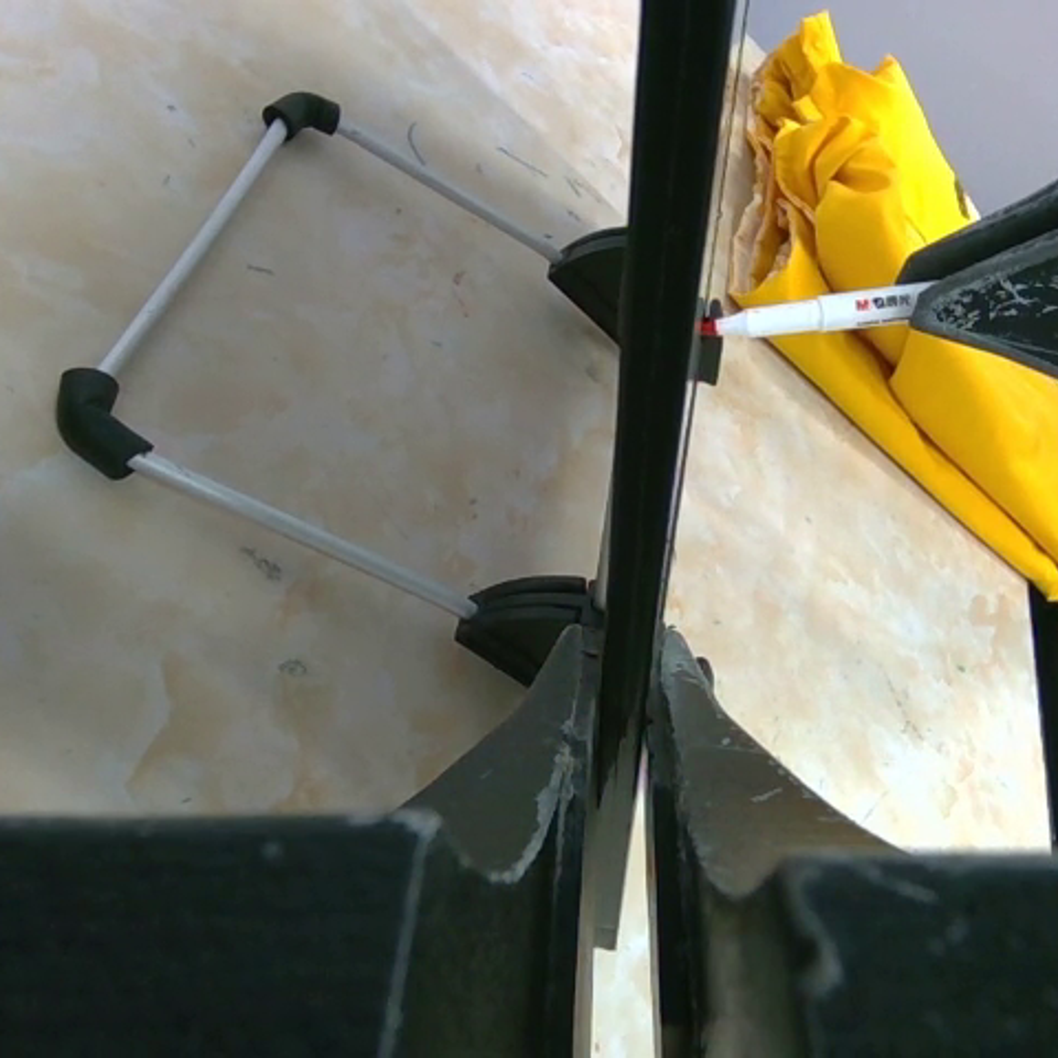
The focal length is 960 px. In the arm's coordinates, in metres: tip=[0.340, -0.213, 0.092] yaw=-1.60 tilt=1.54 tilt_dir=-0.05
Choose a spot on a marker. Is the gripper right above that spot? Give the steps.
Marker: at (876, 307)
Going straight down, the gripper lands at: (394, 819)
Offset right in the image ≈ 0.080 m
Offset up in the image ≈ 0.133 m
Image right, in the arm's axes = (cos(yaw), sin(yaw)) = (cos(-1.60), sin(-1.60)) = (-0.029, -1.000)
Image up, in the arm's axes = (-sin(yaw), cos(yaw)) = (1.000, -0.029)
Move = offset right × image right + offset up × image up = 0.080 × (-0.029, -1.000) + 0.133 × (1.000, -0.029) = (0.131, -0.084) m
New position = tip + move = (0.340, -0.213) + (0.131, -0.084) = (0.471, -0.297) m
Distance to move = √(0.131² + (-0.084)²) = 0.156 m
Lined up (within 0.02 m)? 0.156 ≥ 0.02, so no
